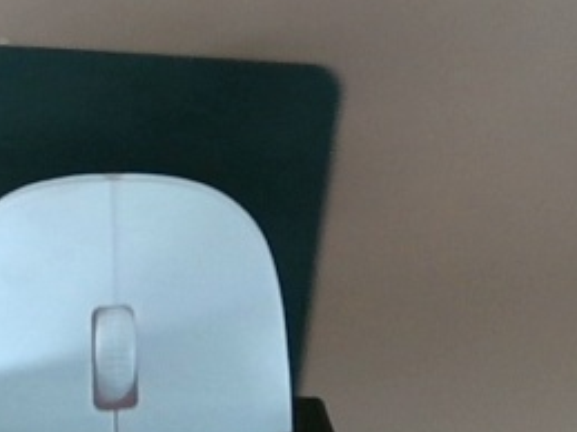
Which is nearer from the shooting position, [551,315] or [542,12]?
[542,12]

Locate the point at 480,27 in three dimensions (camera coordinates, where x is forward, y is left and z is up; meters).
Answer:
(0.316, -0.068, 0.068)

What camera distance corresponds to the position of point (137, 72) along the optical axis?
304mm

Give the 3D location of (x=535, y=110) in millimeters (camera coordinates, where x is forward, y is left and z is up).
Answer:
(334, -91, 40)

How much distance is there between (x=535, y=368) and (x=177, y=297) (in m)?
0.28

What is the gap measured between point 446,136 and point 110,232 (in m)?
0.21

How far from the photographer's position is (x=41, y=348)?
0.461 feet

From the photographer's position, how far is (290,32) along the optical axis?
1.004 ft

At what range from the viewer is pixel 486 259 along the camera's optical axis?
14.23 inches

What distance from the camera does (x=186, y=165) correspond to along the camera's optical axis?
0.32m

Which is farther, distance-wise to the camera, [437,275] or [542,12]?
[437,275]

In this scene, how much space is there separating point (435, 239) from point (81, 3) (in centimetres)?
16.6

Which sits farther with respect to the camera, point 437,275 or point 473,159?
point 437,275

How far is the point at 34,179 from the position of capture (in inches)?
12.45

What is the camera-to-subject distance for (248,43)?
0.30 m

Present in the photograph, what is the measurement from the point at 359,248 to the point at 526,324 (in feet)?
0.27

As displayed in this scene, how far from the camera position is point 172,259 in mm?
147
